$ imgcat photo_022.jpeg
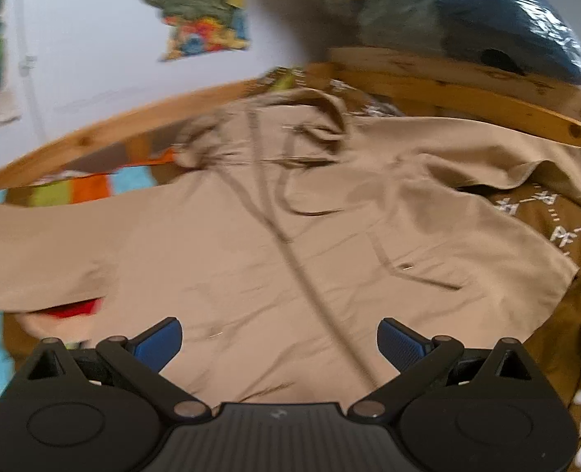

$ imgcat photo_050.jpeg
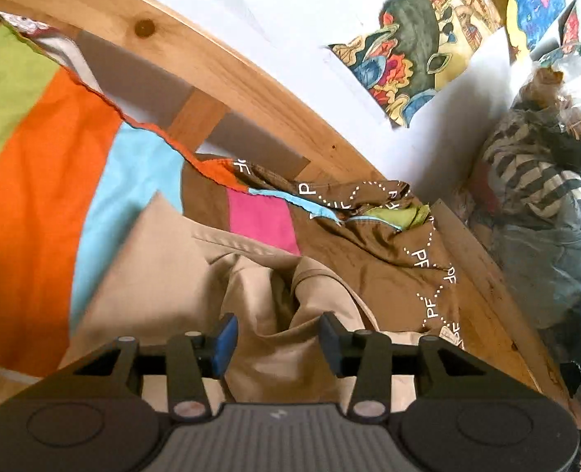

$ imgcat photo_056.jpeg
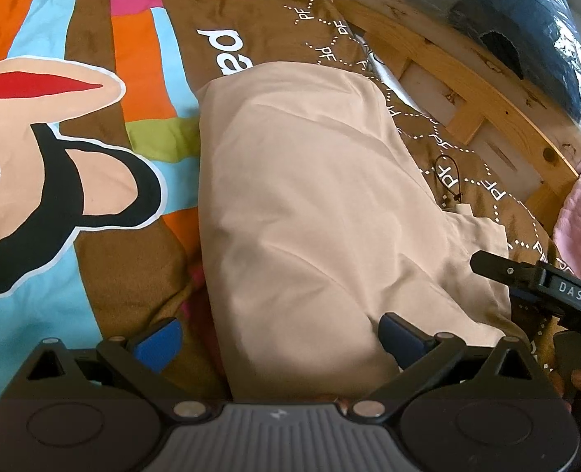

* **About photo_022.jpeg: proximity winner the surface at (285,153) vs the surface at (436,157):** the surface at (436,157)
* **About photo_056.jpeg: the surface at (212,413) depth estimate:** 5.7 cm
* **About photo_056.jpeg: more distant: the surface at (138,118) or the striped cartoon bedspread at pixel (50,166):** the surface at (138,118)
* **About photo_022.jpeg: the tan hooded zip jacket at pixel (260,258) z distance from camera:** 41.5 cm
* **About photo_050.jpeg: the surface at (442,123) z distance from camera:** 56.8 cm
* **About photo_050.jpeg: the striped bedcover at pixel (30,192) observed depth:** 15.4 cm
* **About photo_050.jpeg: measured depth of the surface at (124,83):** 25.6 cm
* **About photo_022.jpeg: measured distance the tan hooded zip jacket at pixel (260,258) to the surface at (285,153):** 21.8 cm
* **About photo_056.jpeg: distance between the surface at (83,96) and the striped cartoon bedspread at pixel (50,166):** 10.8 cm
